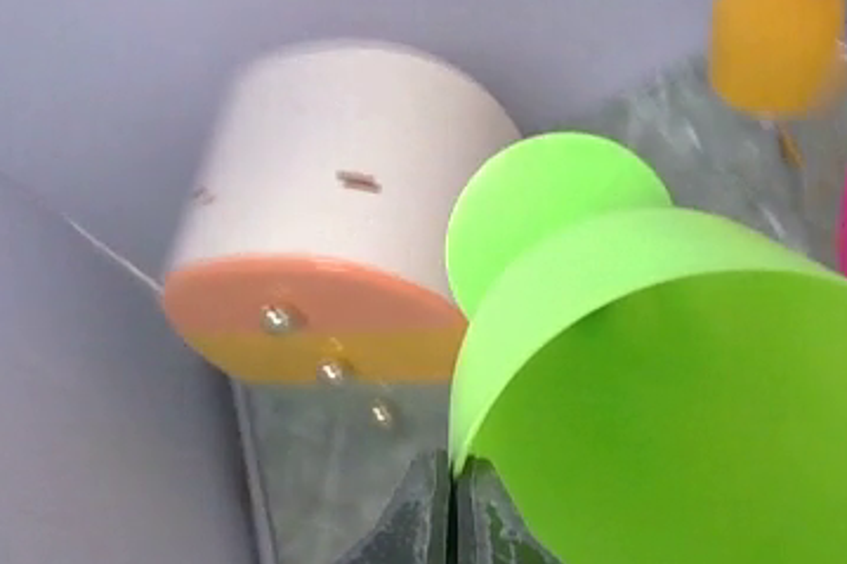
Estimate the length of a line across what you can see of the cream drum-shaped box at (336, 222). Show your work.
Actual span ≈ 24.2 cm
Opposite edges: (292, 381), (386, 45)
Span in the image = √((386 − 292)² + (381 − 45)²) = 349 px
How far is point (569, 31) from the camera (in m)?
0.745
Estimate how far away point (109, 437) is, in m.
0.671
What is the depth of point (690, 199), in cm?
74.7
